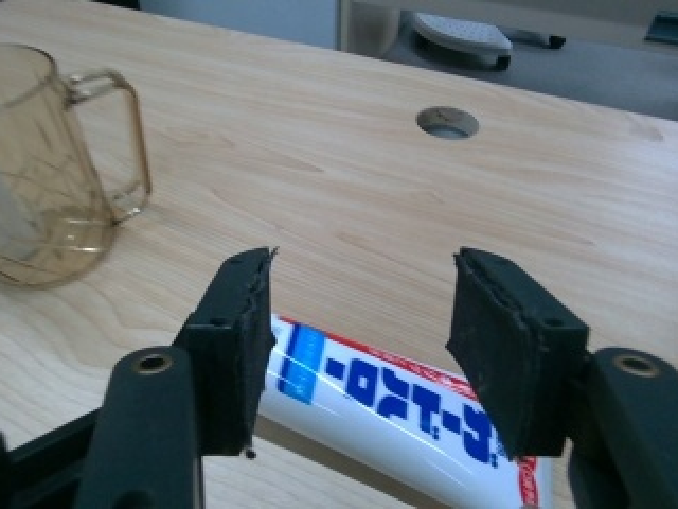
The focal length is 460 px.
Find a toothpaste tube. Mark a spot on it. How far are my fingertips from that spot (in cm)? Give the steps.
Where the fingertips would meet: at (359, 281), depth ~ 11.2 cm
Toothpaste tube: at (388, 408), depth ~ 17.3 cm
Ahead = object depth - fingertip depth = 17.3 - 11.2 = 6.1 cm
Right of the fingertips ~ 1.6 cm
Down from the fingertips ~ 5.1 cm
Total distance = sqrt(ahead**2 + right**2 + down**2) = sqrt(6.1**2 + 1.6**2 + 5.1**2) = 8.1 cm
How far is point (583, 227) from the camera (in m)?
0.29
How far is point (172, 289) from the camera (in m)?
0.25
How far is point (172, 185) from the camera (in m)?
0.31
